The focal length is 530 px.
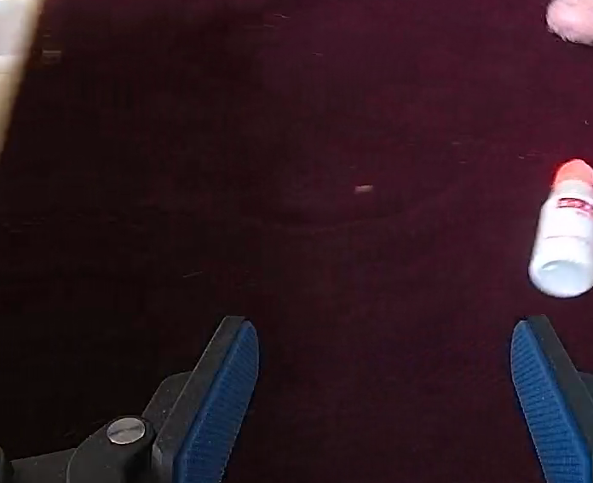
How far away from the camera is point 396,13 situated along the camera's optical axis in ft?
0.868

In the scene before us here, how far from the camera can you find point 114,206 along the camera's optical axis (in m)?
0.192

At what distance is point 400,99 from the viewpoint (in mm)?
234

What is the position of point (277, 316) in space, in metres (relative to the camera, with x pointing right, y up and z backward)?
(-0.007, -0.026, -0.179)

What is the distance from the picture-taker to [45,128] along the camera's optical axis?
0.673 ft

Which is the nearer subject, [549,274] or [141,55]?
[549,274]

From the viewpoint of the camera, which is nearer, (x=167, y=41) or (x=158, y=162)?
(x=158, y=162)

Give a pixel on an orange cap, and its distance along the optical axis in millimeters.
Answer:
(575, 173), 200 millimeters

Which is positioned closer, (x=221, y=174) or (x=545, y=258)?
(x=545, y=258)

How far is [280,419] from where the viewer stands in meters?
0.163

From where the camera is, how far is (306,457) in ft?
0.516

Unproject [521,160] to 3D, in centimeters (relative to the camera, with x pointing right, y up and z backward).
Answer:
(10.4, 3.7, -22.5)

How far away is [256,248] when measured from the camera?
0.625 ft

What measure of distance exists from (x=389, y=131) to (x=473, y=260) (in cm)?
6.8

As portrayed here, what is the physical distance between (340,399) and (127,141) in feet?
0.429

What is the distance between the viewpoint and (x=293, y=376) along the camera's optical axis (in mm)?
170

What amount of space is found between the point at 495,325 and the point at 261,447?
9.6 centimetres

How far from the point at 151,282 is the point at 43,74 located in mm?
120
